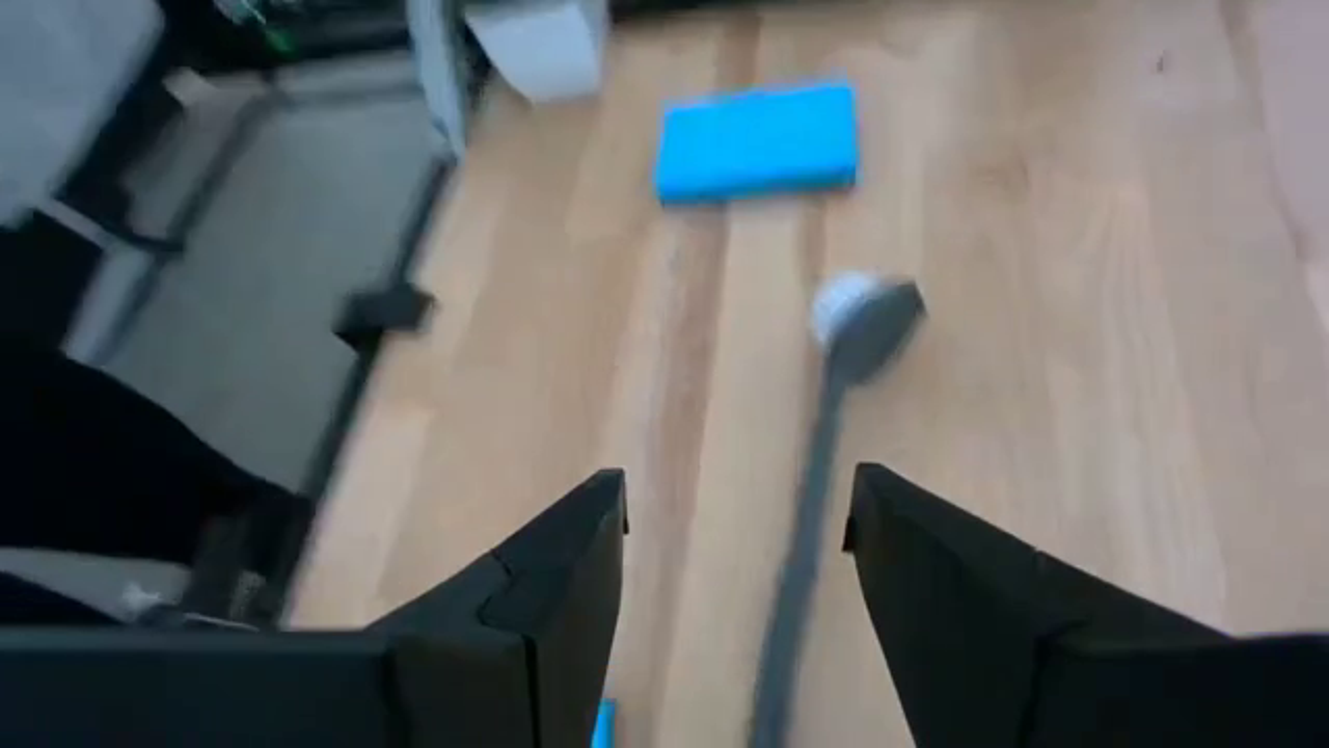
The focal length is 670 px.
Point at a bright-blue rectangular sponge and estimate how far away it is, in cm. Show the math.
Location: (754, 142)
Opposite edges: (658, 154), (854, 131)
Apparent size = sqrt((854 - 658)**2 + (154 - 131)**2) = 197 px
Actual size ~ 10.2 cm
Distance from the camera = focal length * actual size / apparent size = 670 * 10.2 / 197 = 34.7 cm
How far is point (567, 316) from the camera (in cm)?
34.6
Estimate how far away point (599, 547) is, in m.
0.081
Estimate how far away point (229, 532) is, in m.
0.299
